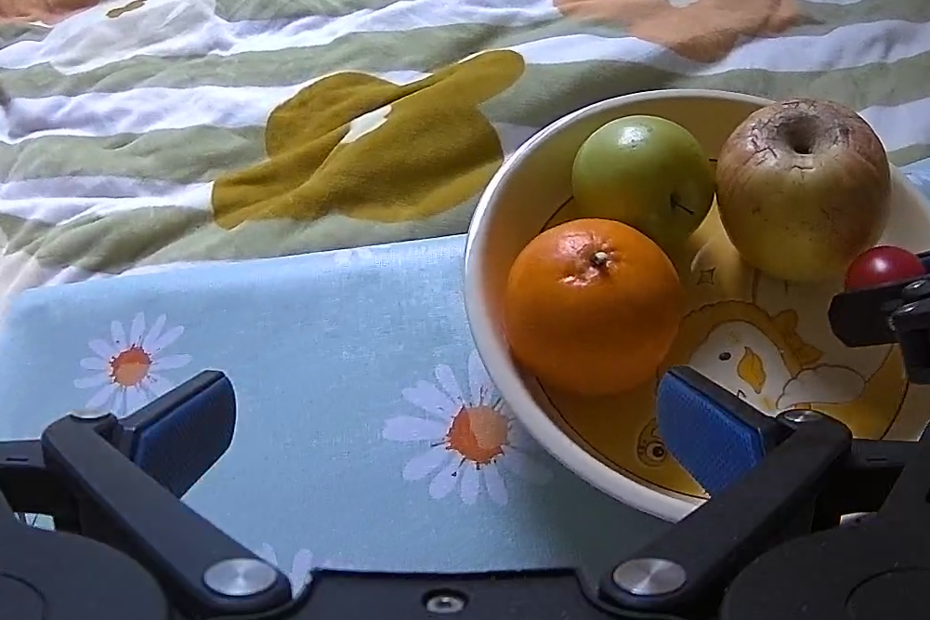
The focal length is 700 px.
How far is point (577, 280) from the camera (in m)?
0.214
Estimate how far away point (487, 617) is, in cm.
5.7
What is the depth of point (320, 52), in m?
0.749
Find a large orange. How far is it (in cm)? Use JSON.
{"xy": [593, 308], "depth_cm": 21.0}
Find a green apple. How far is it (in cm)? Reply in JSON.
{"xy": [644, 174], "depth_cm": 24.9}
